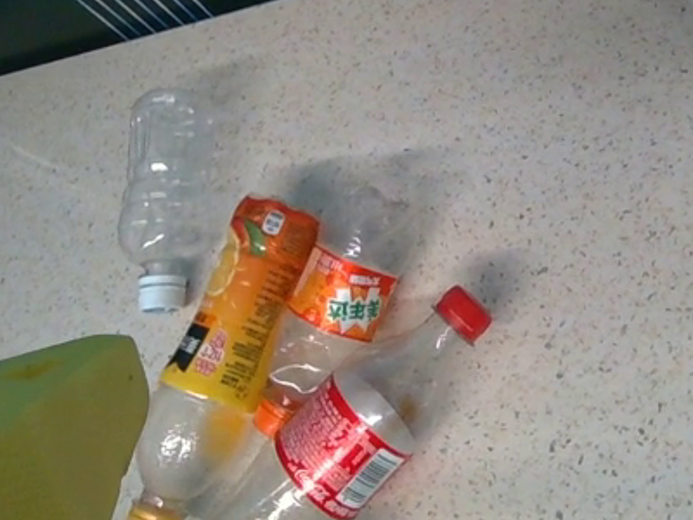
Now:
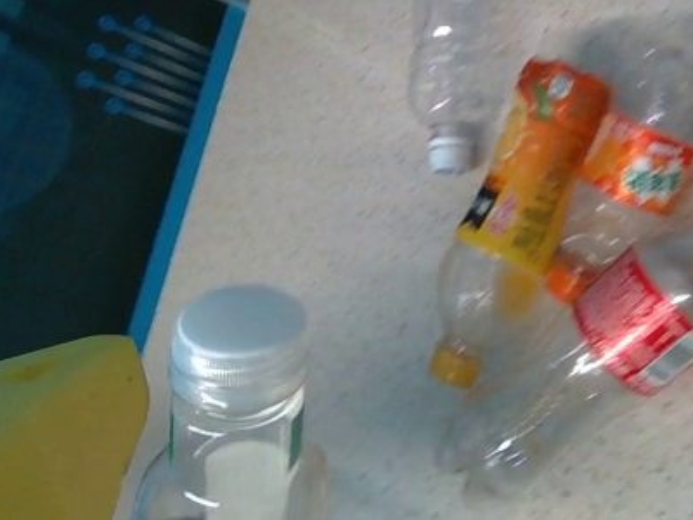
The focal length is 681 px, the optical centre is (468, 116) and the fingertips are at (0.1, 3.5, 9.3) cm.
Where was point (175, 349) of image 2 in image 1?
out of view
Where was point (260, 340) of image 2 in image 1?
out of view
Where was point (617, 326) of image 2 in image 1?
[315, 453]
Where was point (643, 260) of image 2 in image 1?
[340, 386]
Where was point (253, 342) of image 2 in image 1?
out of view
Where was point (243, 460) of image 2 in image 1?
out of view
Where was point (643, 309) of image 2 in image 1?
[338, 433]
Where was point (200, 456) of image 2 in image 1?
out of view
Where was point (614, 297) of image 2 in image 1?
[312, 424]
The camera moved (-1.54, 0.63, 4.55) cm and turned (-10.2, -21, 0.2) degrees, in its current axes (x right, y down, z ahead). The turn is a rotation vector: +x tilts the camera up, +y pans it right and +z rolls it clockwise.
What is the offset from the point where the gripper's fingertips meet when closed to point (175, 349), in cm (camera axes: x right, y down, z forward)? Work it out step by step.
In image 1: out of view, so can't triangulate
Depth by eye ~ 19.2 cm
Right of the camera = (x - centre x) * depth / focal length = (175 - 468) * 19.2 / 681 = -8.3 cm
Down from the camera = (y - centre y) * depth / focal length = (349 - 116) * 19.2 / 681 = 6.6 cm
Offset = (right, down, depth) - fingertips = (-8.3, 6.6, 19.2) - (0.1, 3.5, 9.3) = (-8.4, 3.1, 9.9) cm
Is that point where the fingertips would close? no
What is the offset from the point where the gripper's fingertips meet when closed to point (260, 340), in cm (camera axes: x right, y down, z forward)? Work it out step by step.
In image 1: out of view, so can't triangulate
Depth by eye ~ 19.1 cm
Right of the camera = (x - centre x) * depth / focal length = (260 - 468) * 19.1 / 681 = -5.8 cm
Down from the camera = (y - centre y) * depth / focal length = (340 - 116) * 19.1 / 681 = 6.3 cm
Offset = (right, down, depth) - fingertips = (-5.8, 6.3, 19.1) - (0.1, 3.5, 9.3) = (-5.9, 2.8, 9.8) cm
Is that point where the fingertips would close? no
